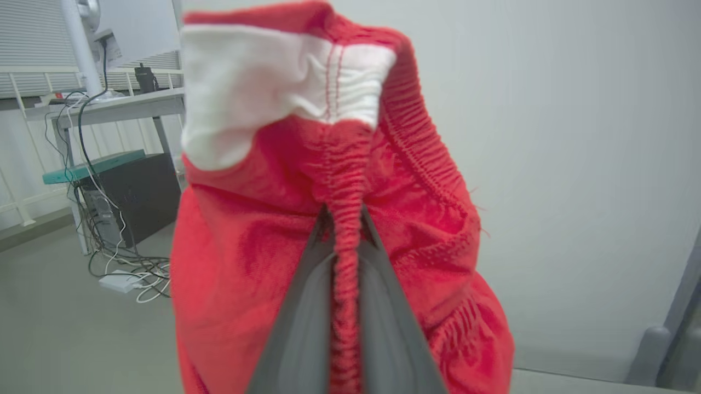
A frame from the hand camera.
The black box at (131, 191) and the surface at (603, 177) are 1.870 metres apart.
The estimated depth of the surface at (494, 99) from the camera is 0.444 metres.
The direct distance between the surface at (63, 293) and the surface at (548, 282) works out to 1.780 metres.
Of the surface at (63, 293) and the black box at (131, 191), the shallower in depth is the surface at (63, 293).
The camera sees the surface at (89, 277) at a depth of 1.201 metres.
